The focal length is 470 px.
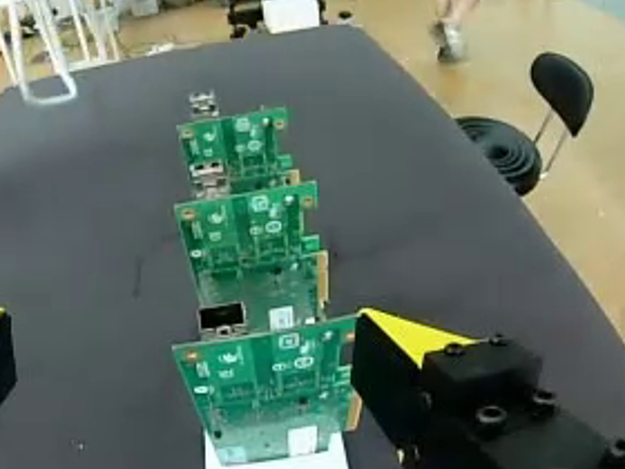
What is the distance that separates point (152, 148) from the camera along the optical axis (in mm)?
515

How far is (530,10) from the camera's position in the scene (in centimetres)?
294.7

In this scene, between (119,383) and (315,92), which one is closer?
(119,383)

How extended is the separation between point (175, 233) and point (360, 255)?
0.538ft

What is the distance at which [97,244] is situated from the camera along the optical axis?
39.8cm

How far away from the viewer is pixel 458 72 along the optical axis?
2.249 m

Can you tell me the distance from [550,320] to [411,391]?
0.281m

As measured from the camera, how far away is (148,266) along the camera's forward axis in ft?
1.240

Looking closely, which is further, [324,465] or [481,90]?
[481,90]

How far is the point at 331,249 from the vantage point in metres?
0.387

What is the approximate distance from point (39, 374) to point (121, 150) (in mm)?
306

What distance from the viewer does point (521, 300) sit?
333 millimetres

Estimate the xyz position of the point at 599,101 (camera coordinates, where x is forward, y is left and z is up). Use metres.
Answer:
(1.965, -1.464, 0.557)

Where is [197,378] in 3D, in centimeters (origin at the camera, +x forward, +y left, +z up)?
(16.2, 3.9, -5.3)

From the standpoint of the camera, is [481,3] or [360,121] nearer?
[360,121]

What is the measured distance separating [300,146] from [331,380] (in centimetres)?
35.7

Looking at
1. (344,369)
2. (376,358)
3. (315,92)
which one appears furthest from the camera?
(315,92)

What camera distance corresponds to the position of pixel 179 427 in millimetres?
271

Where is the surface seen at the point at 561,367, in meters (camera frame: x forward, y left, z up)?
(0.287, -0.176, -0.097)

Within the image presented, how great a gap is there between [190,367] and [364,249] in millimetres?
247

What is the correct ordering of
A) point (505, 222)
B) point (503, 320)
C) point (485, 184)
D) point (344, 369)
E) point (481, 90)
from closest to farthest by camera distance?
point (344, 369) < point (503, 320) < point (505, 222) < point (485, 184) < point (481, 90)

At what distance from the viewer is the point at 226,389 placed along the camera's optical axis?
171 millimetres

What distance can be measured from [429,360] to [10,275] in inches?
16.07
